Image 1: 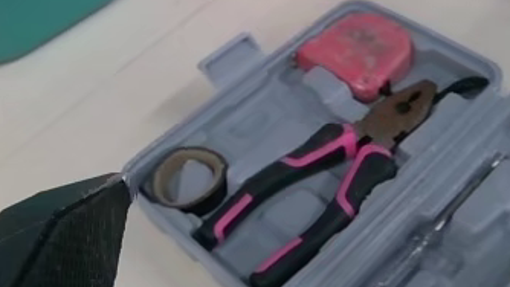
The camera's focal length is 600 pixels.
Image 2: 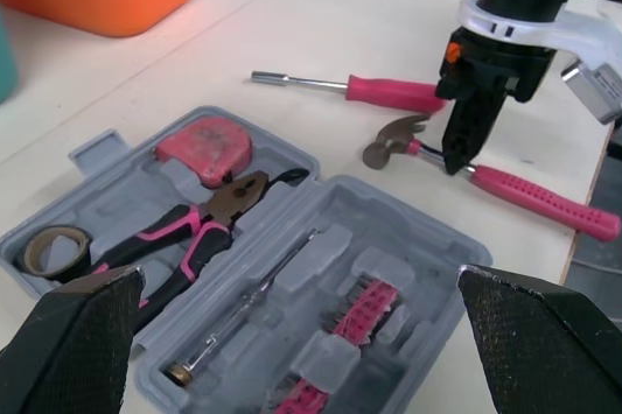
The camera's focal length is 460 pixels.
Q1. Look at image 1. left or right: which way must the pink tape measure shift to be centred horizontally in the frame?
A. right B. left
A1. B

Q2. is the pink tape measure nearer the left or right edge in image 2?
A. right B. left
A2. B

